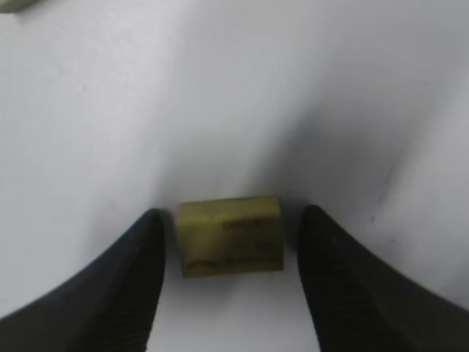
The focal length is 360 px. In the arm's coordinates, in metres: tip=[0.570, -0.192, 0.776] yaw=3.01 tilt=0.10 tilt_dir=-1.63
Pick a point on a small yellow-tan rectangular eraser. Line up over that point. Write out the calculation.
Small yellow-tan rectangular eraser: pixel (231, 235)
Where the gripper would land: (232, 238)
Gap right in the image ≈ 0.000 m
Gap up in the image ≈ 0.009 m
Image right, in the arm's axes = (cos(yaw), sin(yaw)) = (cos(3.01), sin(3.01)) = (-0.991, 0.131)
Image up, in the arm's axes = (-sin(yaw), cos(yaw)) = (-0.131, -0.991)
Move = gap right · image right + gap up · image up = 0.000 · (-0.991, 0.131) + 0.009 · (-0.131, -0.991) = (-0.001, -0.009) m
Goal = tip + move = (0.570, -0.192) + (-0.001, -0.009) = (0.569, -0.201) m
Distance to move = √((-0.001)² + (-0.009)²) = 0.009 m
Already lined up (within 0.02 m)? 0.009 < 0.02, so yes
